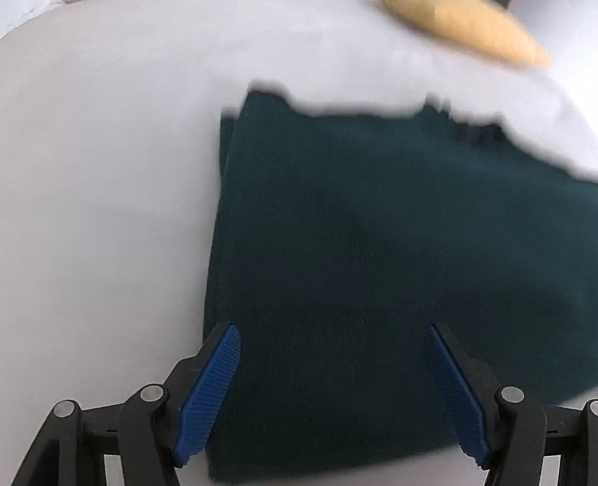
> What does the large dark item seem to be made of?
It seems to be made of soft fabric.
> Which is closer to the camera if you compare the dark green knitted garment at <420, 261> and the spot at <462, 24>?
The dark green knitted garment.
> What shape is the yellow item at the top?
It looks long and rounded, narrowing toward its right end.
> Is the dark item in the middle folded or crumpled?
Folded and lying flat
